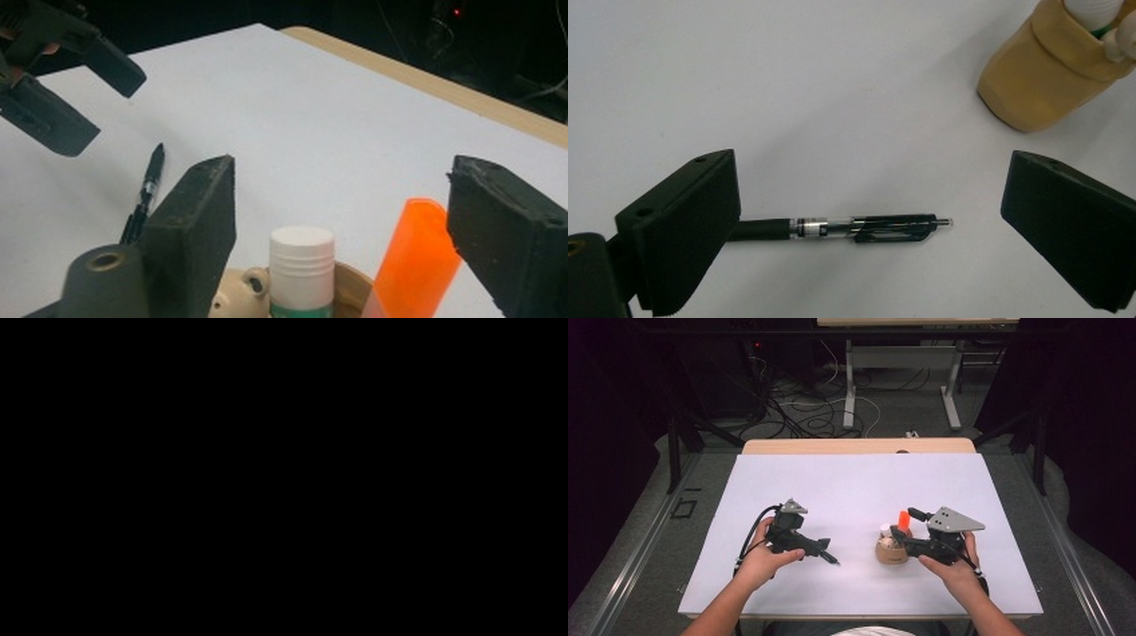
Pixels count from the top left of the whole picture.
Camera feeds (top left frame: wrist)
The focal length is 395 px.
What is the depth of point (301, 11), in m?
1.463
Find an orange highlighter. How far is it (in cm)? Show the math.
Location: (406, 282)
Edges: (375, 281), (437, 306)
Span in pixels = √((437 - 375)² + (306 - 281)²) = 67 px
Actual span ≈ 2.2 cm
Depth = focal length · actual span / span in pixels = 395 · 2.2 / 67 = 13.0 cm
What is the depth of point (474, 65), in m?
1.649
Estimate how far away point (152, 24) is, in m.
1.212
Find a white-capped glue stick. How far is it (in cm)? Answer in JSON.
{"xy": [303, 297], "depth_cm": 14.5}
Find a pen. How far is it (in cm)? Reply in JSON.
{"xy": [145, 193], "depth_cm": 30.0}
